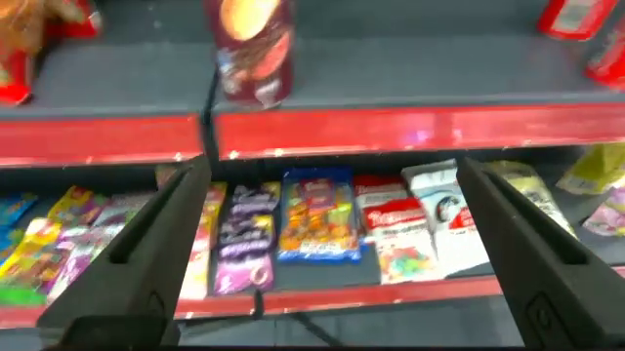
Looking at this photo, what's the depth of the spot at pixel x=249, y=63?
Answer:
Maybe 10.1 inches.
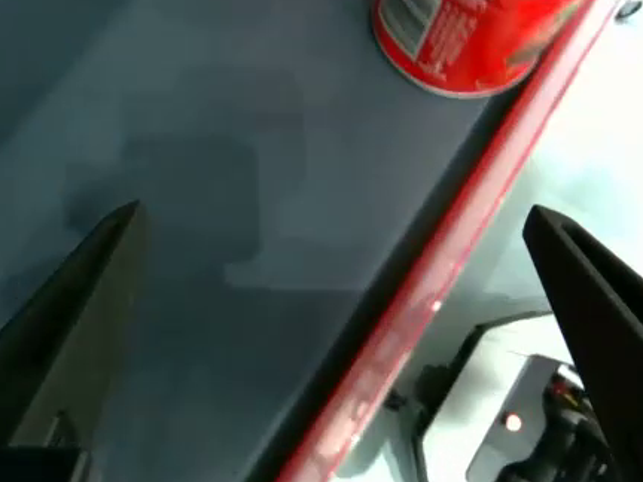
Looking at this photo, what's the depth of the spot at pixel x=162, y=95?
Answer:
Maybe 7.1 inches.
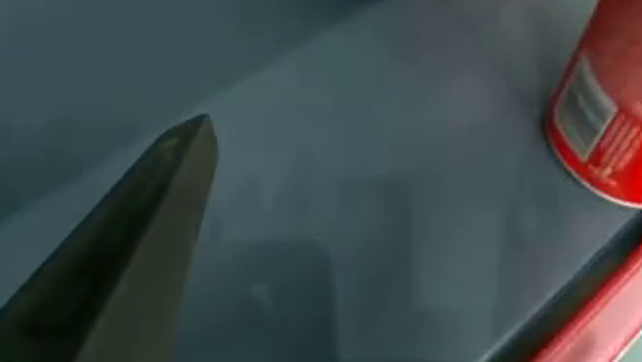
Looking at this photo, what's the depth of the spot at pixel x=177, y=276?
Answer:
Maybe 4.3 inches.
